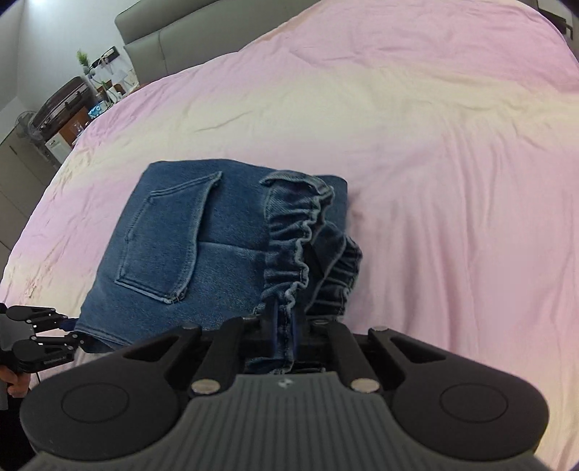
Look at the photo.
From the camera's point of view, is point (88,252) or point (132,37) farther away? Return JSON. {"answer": "point (132,37)"}
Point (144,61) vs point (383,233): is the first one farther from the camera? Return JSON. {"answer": true}
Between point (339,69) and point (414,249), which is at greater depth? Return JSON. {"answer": "point (339,69)"}
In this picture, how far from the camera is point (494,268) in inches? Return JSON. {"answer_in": 7.8}
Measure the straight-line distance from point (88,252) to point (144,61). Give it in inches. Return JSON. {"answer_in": 47.1}
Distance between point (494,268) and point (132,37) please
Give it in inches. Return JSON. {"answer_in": 67.2}
